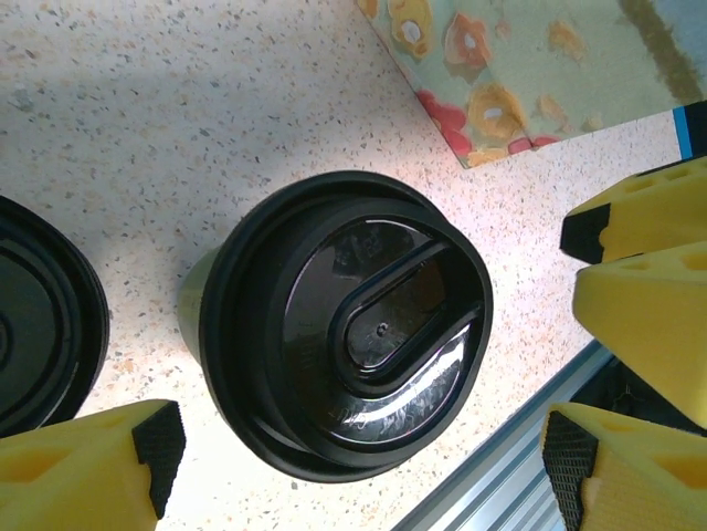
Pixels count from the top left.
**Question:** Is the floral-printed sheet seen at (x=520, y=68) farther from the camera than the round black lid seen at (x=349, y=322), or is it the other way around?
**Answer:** the floral-printed sheet

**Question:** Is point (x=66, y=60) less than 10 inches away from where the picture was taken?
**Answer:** yes

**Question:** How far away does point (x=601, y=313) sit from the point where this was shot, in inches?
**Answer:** about 4.2 inches

